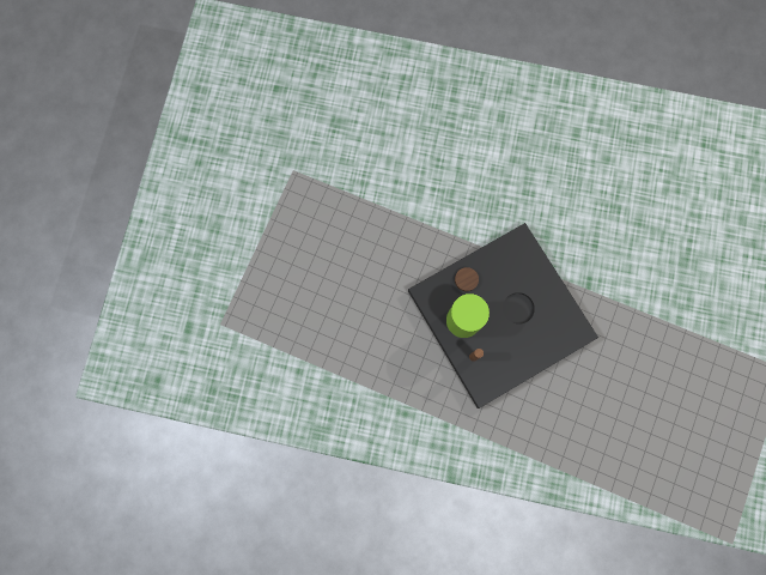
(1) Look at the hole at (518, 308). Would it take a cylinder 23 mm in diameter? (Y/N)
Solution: Y.
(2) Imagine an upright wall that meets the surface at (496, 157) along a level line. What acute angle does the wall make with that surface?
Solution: 90 degrees.
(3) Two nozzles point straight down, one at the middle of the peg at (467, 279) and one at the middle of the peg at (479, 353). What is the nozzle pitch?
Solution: 100 mm.
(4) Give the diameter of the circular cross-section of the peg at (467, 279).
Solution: 30 mm.
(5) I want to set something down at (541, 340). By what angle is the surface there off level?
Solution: 0 degrees.
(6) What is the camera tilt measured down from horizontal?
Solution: 79 degrees.
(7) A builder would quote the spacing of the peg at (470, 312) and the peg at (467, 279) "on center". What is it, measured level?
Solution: 53 mm.
